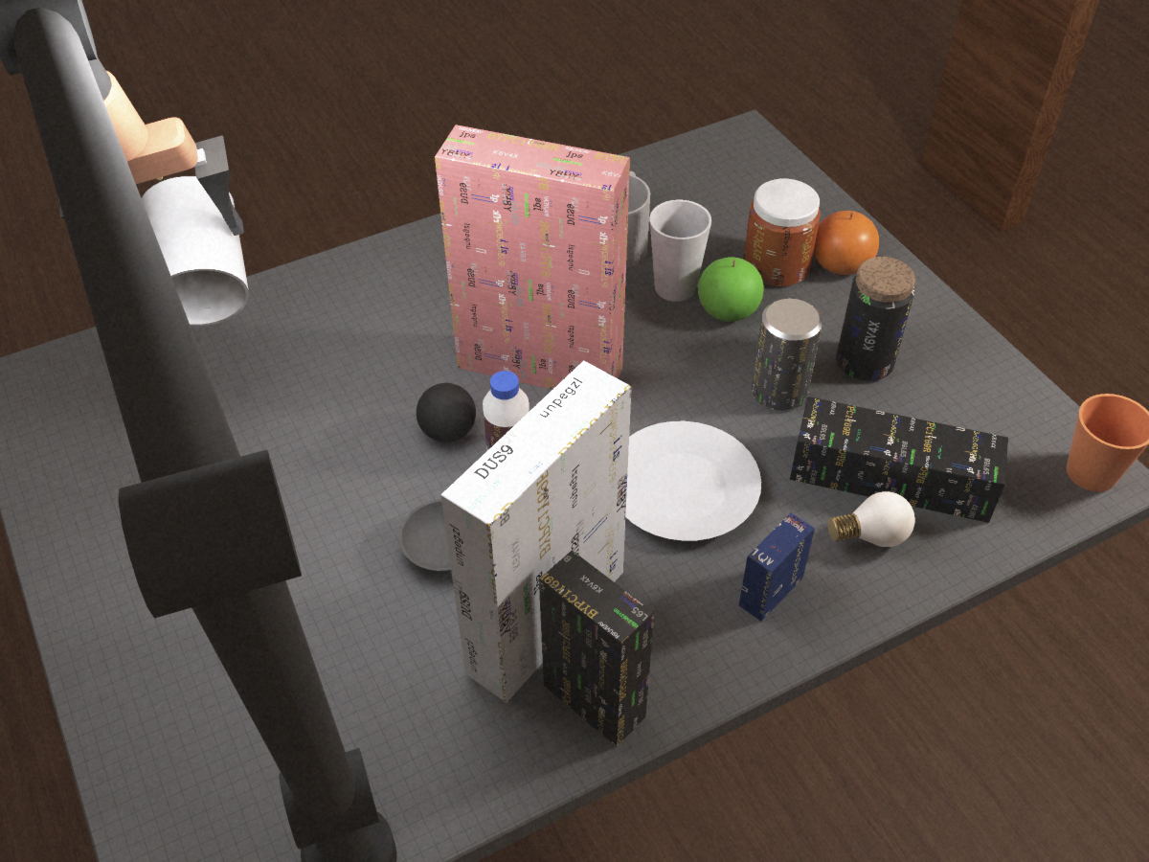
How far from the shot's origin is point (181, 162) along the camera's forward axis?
107.3 centimetres

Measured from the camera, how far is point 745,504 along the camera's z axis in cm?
130.6

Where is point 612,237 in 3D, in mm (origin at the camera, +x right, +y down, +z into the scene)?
(38, -196, 1237)

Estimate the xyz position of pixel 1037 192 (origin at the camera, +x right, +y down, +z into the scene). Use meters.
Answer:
(1.166, -0.599, 3.085)

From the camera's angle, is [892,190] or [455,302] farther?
[892,190]

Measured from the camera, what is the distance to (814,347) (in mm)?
1346

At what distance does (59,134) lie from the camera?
77.3 cm

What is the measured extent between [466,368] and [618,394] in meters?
0.442

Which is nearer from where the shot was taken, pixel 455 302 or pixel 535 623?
pixel 535 623

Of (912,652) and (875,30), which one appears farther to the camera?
(875,30)

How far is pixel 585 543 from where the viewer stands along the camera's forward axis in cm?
114.0

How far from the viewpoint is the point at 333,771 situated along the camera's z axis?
850 millimetres

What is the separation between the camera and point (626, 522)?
4.294ft

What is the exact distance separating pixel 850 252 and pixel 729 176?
263 mm

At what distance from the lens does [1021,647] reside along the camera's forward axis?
2.217m

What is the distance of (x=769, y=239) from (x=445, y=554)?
1.848 ft

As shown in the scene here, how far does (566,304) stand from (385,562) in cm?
33.7

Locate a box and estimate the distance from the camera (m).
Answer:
(536, 520), 1.024 m
